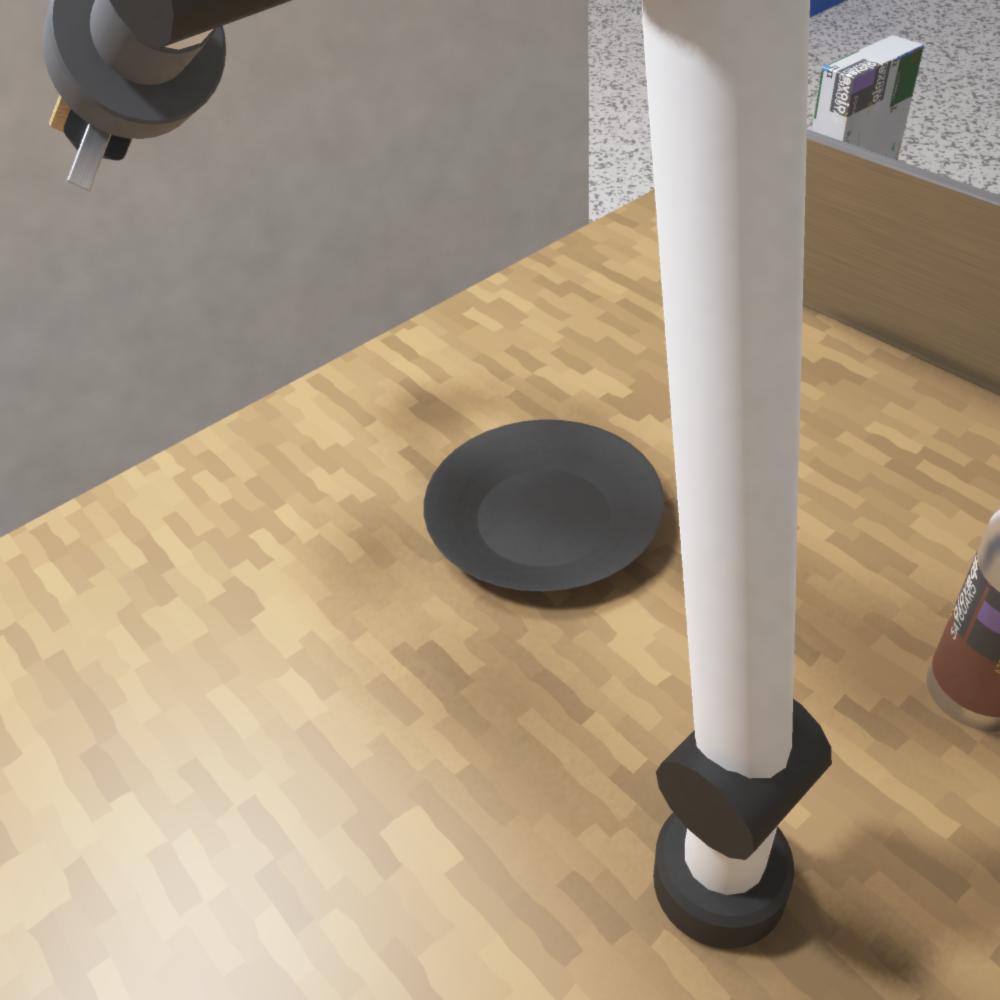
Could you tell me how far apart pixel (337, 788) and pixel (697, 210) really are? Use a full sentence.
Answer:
The segment joining pixel (337, 788) and pixel (697, 210) has a length of 43.3cm.
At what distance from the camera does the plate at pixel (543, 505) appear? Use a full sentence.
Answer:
The plate at pixel (543, 505) lies at roughly 73.4cm from the camera.
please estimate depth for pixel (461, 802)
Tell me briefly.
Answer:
The camera's distance to pixel (461, 802) comes out to 57.4cm.
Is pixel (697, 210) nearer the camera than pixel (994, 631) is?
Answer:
Yes
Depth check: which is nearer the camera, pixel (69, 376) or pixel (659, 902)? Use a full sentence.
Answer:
Between pixel (69, 376) and pixel (659, 902), the one that comes first in depth is pixel (659, 902).
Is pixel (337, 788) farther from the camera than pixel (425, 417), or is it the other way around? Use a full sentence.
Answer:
When pixel (337, 788) and pixel (425, 417) are compared by camera distance, the farther is pixel (425, 417).
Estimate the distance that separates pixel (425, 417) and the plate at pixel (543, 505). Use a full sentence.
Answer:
A straight line from pixel (425, 417) to the plate at pixel (543, 505) would be 14.7cm long.
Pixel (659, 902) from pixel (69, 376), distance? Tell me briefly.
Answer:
Measured in 3D, the distance from pixel (659, 902) to pixel (69, 376) is 81.8cm.
